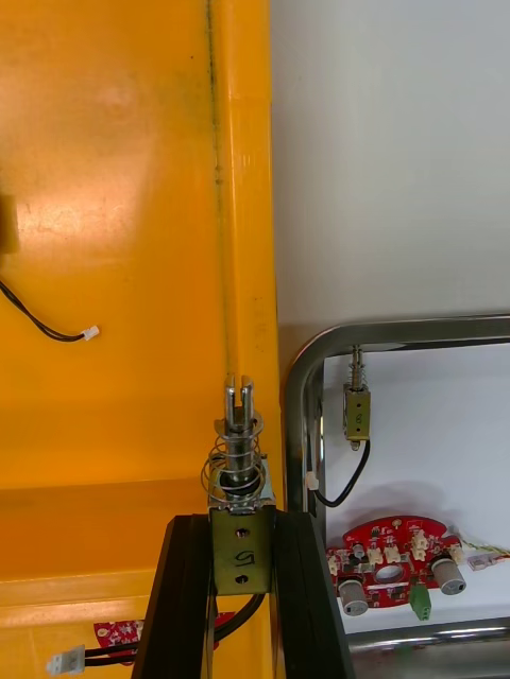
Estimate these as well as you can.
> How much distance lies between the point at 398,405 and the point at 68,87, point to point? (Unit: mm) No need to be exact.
249
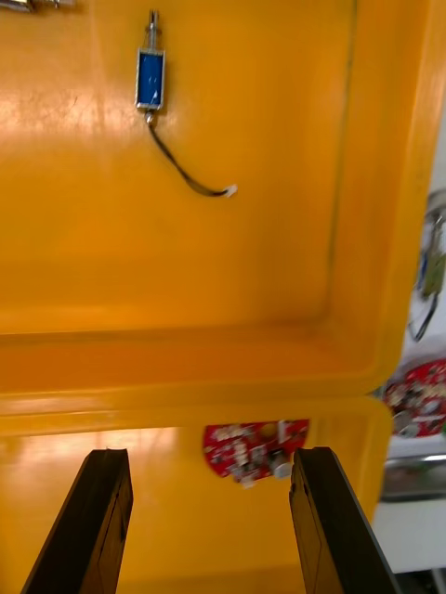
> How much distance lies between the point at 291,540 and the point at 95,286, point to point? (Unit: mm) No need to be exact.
307
